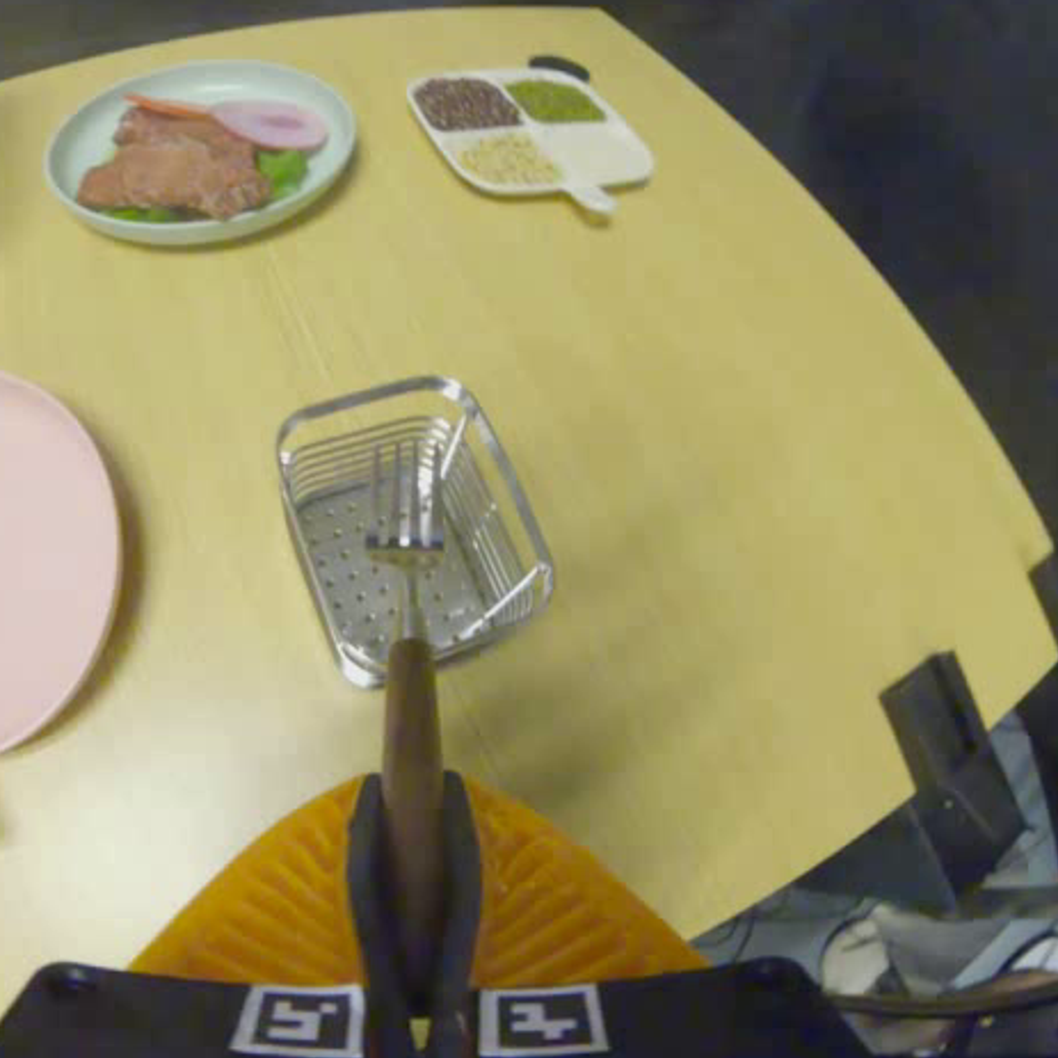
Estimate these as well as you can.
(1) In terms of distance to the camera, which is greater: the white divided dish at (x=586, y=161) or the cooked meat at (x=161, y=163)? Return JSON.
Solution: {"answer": "white divided dish"}
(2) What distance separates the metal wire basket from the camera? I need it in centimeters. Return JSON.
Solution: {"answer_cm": 33.3}
